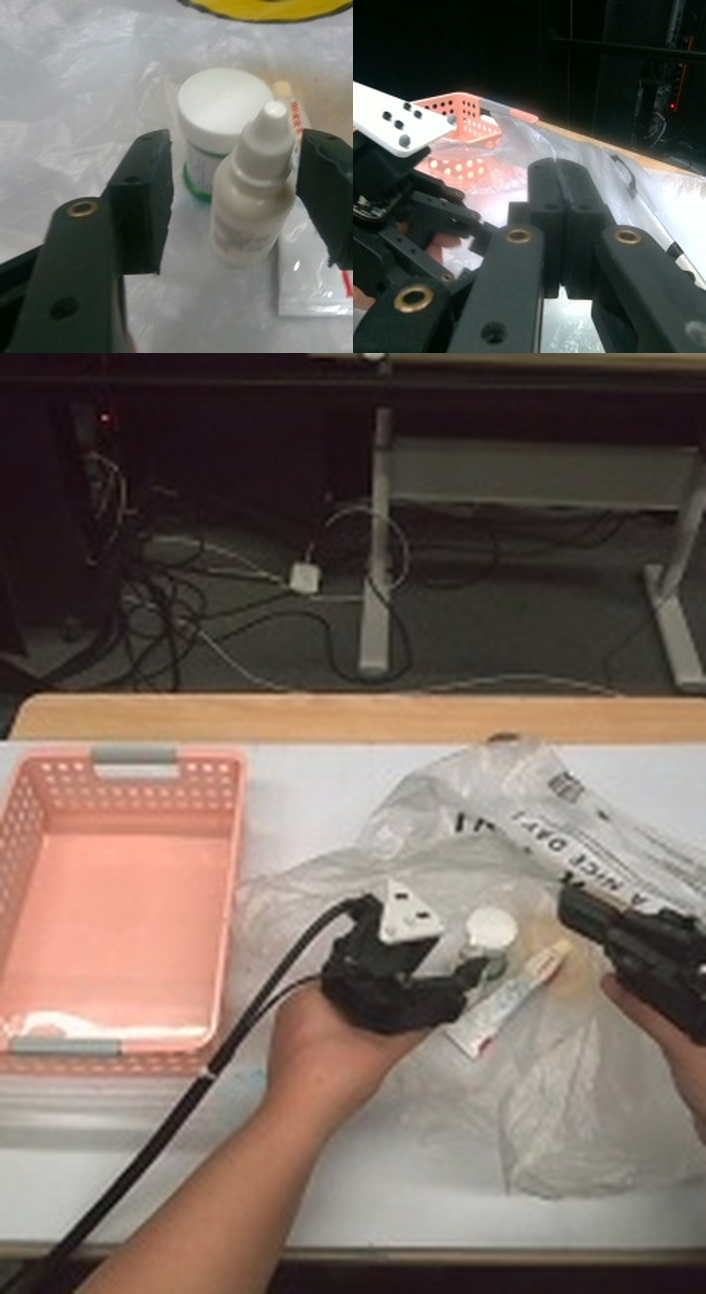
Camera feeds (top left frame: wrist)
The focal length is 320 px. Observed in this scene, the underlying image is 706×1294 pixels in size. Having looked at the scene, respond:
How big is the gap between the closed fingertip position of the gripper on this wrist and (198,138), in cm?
2.6

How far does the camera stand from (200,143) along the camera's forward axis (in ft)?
0.42

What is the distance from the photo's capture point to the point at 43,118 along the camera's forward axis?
0.20 metres

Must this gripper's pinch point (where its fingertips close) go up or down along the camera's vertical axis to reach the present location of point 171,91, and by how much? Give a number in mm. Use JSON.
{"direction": "up", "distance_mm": 49}

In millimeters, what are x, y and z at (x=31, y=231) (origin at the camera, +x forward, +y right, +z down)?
(158, -66, 26)

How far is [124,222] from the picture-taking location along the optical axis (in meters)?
0.07

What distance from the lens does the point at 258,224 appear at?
0.10 meters

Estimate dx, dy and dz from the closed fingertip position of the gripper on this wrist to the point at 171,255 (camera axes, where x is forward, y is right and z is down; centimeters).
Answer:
(4.2, -2.1, 4.1)

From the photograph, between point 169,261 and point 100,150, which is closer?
point 169,261

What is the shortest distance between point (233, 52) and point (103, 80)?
9.4 centimetres

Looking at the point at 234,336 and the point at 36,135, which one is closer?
the point at 234,336

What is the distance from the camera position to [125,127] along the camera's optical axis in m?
0.19

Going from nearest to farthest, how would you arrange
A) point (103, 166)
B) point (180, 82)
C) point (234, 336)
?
point (234, 336)
point (103, 166)
point (180, 82)

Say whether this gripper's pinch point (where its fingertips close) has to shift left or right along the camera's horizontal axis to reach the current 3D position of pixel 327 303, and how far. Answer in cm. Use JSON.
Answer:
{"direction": "right", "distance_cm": 4.4}

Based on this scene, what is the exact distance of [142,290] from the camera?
0.14 meters

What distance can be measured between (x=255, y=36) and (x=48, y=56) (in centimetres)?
15.0

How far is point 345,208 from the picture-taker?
5.9 cm

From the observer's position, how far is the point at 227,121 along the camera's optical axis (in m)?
0.12

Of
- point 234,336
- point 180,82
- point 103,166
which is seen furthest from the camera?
point 180,82

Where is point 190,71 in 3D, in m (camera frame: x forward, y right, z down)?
(0.216, 0.010, -0.071)

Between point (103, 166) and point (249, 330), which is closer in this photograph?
point (249, 330)

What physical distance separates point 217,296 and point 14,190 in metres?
0.11

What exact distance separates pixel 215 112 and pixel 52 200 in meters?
0.09

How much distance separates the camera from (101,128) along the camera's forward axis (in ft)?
0.62

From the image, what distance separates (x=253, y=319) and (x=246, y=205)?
6.0cm

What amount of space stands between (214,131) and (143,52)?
0.13 m

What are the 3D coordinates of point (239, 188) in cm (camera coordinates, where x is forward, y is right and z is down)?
(10.0, 2.0, 0.4)
